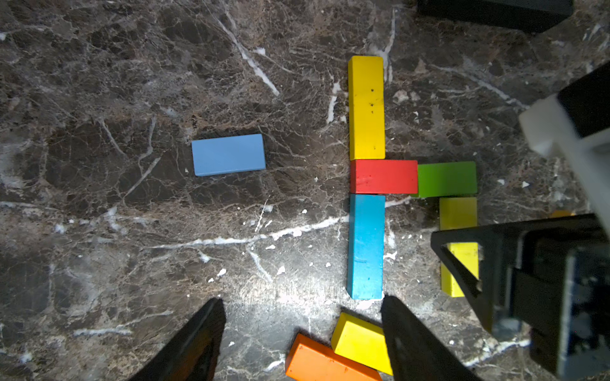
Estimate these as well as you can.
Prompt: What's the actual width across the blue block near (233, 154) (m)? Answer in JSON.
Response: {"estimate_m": 0.029}

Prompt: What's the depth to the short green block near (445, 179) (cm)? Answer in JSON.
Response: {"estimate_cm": 20.2}

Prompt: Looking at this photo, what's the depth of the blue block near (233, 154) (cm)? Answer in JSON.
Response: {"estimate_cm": 18.6}

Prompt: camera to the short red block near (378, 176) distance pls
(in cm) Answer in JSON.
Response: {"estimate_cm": 19.6}

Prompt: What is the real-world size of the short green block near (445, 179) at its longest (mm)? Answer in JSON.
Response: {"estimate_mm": 58}

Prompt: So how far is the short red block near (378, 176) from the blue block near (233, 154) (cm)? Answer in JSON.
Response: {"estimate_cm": 13.1}

